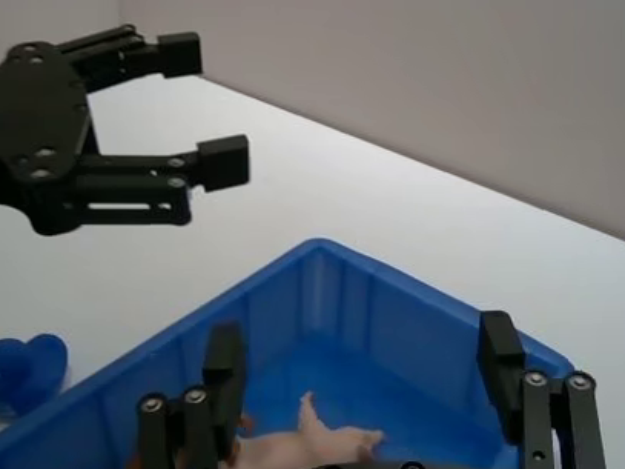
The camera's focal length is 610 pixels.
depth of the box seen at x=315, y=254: 39.0 cm
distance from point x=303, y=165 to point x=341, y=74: 12.1 cm
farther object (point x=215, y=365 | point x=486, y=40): point x=486, y=40
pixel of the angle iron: angle iron not found
